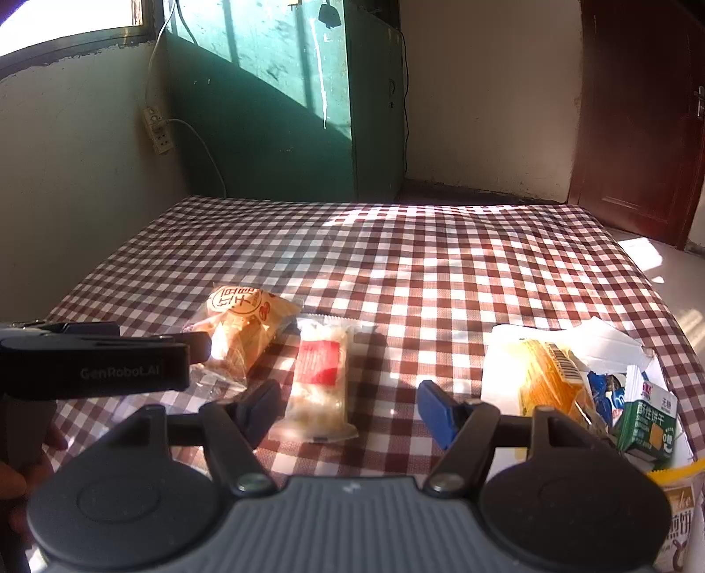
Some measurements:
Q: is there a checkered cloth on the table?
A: yes, there is
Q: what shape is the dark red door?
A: rectangular
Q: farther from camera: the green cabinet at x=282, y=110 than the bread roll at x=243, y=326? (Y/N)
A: Y
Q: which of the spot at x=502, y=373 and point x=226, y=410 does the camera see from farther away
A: the spot at x=502, y=373
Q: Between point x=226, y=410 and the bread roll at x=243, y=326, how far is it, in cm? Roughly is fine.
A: around 17 centimetres
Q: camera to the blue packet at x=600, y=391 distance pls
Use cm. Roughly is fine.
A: around 20 centimetres
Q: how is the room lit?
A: bright sunlight with strong shadows
